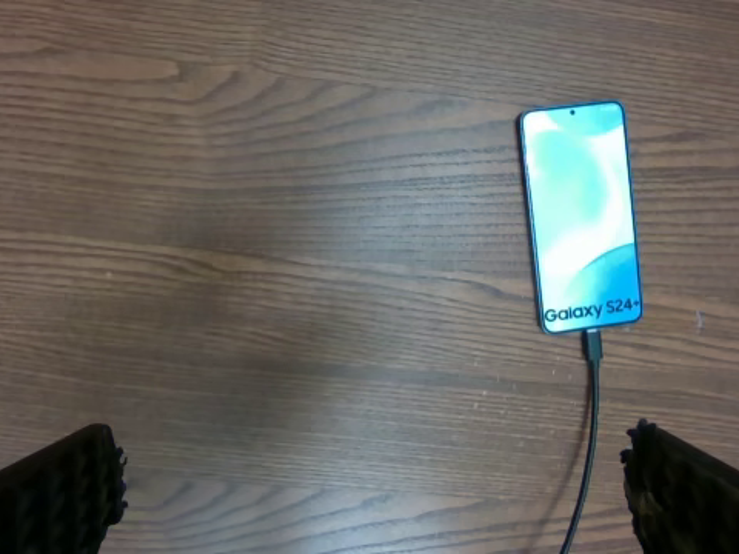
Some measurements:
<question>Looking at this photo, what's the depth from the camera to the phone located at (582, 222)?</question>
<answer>35.1 cm</answer>
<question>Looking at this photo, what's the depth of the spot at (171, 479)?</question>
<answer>34.5 cm</answer>
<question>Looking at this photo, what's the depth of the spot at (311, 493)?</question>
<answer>35.5 cm</answer>
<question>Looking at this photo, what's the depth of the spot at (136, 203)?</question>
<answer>33.2 cm</answer>
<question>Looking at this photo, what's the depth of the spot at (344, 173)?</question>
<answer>34.3 cm</answer>
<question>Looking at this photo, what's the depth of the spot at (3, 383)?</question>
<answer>33.1 cm</answer>
